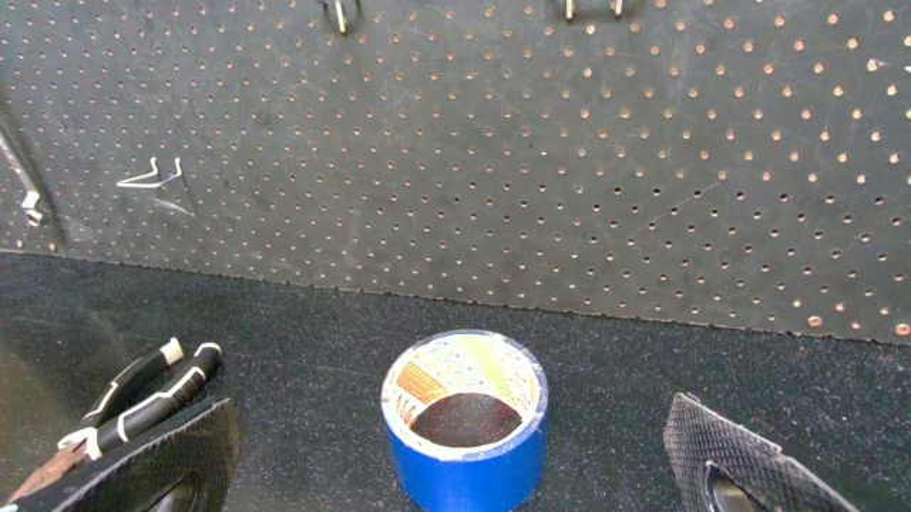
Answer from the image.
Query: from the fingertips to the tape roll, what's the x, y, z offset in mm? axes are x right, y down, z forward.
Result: 6, 66, 116
